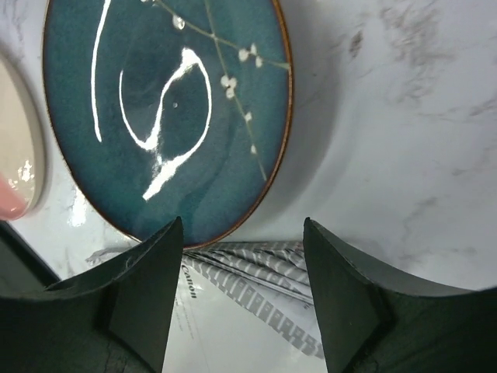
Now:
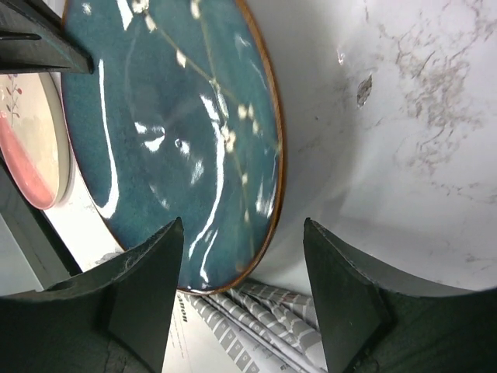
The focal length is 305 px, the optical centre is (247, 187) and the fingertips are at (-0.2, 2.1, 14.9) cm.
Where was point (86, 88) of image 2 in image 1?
[71, 68]
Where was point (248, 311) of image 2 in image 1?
[264, 265]
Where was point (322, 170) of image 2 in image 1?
[322, 120]
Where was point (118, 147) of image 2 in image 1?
[105, 125]
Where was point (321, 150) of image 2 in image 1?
[320, 102]
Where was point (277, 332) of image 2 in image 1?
[295, 277]
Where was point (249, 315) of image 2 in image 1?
[265, 268]
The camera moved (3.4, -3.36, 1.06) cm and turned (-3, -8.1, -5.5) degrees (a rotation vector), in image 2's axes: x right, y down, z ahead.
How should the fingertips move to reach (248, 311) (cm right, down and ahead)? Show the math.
Same point in image 1: (264, 265)
Lens distortion: small
Corrected for the turn = (264, 265) rotated by (3, 8.1, 5.5) degrees = (300, 253)
Parallax in y = 253 − 311 = -58 px
Pixels from centre = 253 − 187 = 66 px
Depth = (focal length × move down − pixels from centre × move ahead) / parallax = (305 × (-3.36) − 66 × 1.06) / (-58) = (-1024.8 − 69.96) / (-58) = -1094.76 / (-58) = 18.9 cm
Right of the camera = (x − centre x) × depth / focal length = (248 − 247) × 18.9 / 305 = 0.1 cm
Down from the camera = (y − centre y) × depth / focal length = (311 − 187) × 18.9 / 305 = 7.7 cm
From the fingertips = (right, down, depth) − fingertips = (0.1, 7.7, 18.9) − (-0.2, 2.1, 14.9) = (0.3, 5.6, 4.0) cm
Between the fingers? no
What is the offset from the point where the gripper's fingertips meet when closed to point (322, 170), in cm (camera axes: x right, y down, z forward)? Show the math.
Same point in image 1: (322, 120)
Lens distortion: small
Corrected for the turn = (322, 120) rotated by (3, 8.1, 5.5) degrees = (378, 110)
Parallax in y = 110 − 170 = -60 px
Pixels from centre = 110 − 187 = -77 px
Depth = (focal length × move down − pixels from centre × move ahead) / parallax = (305 × (-3.36) − (-77) × 1.06) / (-60) = (-1024.8 − (-81.62)) / (-60) = -943.18 / (-60) = 15.7 cm
Right of the camera = (x − centre x) × depth / focal length = (322 − 247) × 15.7 / 305 = 3.9 cm
Down from the camera = (y − centre y) × depth / focal length = (170 − 187) × 15.7 / 305 = -0.9 cm
From the fingertips = (right, down, depth) − fingertips = (3.9, -0.9, 15.7) − (-0.2, 2.1, 14.9) = (4.1, -3.0, 0.8) cm
Between the fingers? no
